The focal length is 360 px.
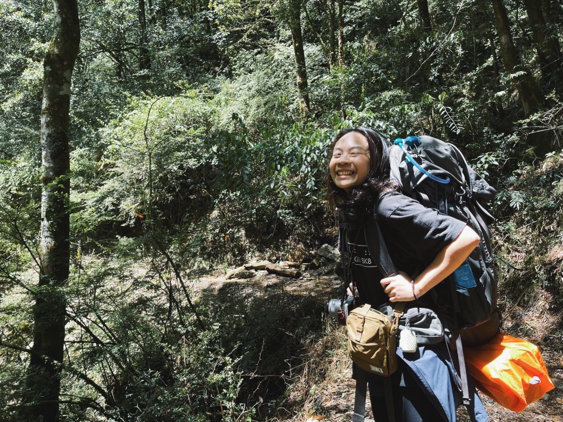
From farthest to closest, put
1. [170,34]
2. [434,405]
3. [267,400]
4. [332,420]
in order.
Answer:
[170,34] > [267,400] > [332,420] > [434,405]

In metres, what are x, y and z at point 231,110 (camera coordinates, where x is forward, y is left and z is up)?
(8.87, 1.25, 2.52)

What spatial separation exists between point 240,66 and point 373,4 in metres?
4.45

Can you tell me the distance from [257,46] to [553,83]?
398 inches

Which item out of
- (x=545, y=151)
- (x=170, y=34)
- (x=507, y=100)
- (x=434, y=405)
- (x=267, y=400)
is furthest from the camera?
(x=170, y=34)

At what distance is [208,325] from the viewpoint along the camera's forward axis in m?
4.69

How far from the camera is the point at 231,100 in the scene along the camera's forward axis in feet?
31.6

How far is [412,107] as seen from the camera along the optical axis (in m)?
5.09

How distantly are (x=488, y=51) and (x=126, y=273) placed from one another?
8.11 m

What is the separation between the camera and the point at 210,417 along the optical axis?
3.69 m

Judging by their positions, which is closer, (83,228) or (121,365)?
(121,365)

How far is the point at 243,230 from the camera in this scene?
26.6 feet

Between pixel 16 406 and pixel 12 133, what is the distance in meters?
12.3

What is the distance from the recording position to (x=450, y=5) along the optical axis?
746 centimetres

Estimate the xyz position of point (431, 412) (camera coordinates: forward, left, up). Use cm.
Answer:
(138, -58, -78)

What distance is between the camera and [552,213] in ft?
15.5

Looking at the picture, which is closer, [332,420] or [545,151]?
[332,420]

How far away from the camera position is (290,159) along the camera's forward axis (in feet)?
17.2

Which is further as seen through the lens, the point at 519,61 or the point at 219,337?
the point at 519,61

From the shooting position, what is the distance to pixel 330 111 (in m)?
7.09

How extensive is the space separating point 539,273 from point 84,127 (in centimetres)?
1228

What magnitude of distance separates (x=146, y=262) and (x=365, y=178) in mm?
3771

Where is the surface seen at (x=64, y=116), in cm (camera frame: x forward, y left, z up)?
(424, 259, 113)
